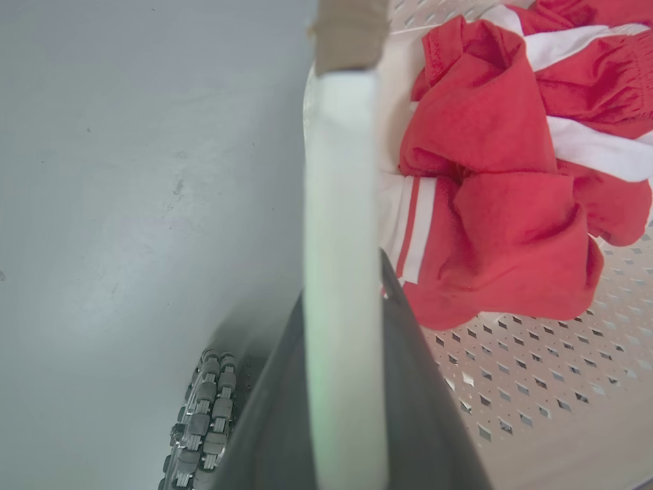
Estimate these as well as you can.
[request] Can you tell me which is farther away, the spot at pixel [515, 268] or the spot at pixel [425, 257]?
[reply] The spot at pixel [425, 257] is the more distant one.
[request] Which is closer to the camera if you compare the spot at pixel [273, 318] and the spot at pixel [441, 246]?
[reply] Pretty sure it's the spot at pixel [441, 246].
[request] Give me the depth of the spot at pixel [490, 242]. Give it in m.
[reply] Maybe 0.146m.
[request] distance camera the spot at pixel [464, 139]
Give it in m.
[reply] Estimated at 0.155m.
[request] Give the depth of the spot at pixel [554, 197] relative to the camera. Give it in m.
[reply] It's roughly 0.147m from the lens.
